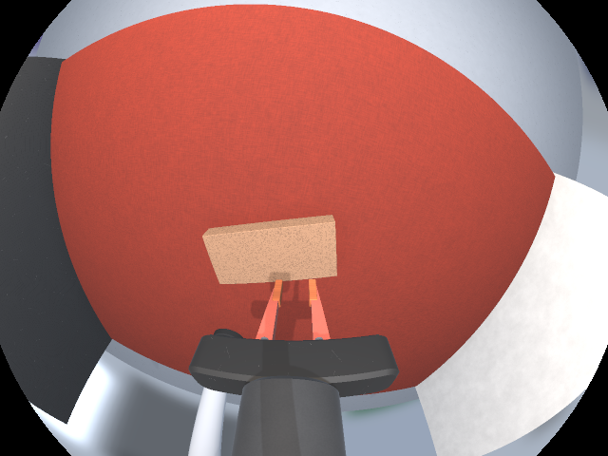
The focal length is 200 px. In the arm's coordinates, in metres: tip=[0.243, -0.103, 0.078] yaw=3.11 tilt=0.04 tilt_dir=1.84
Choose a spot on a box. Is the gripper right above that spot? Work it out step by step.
Box: at (274, 250)
Spot straight below the gripper: (297, 217)
Gap right in the picture ≈ -0.040 m
Gap up in the picture ≈ -0.043 m
Picture right, in the arm's axes = (cos(yaw), sin(yaw)) = (cos(3.11), sin(3.11)) = (-1.000, 0.032)
Picture up, in the arm's axes = (-sin(yaw), cos(yaw)) = (-0.032, -1.000)
Move = gap right · picture right + gap up · picture up = -0.040 · (-1.000, 0.032) + (-0.043) · (-0.032, -1.000) = (0.041, 0.042) m
New position = tip + move = (0.243, -0.103) + (0.041, 0.042) = (0.284, -0.061) m
Distance to move = √(0.041² + 0.042²) = 0.059 m
Lined up (within 0.02 m)? 0.059 ≥ 0.02, so no
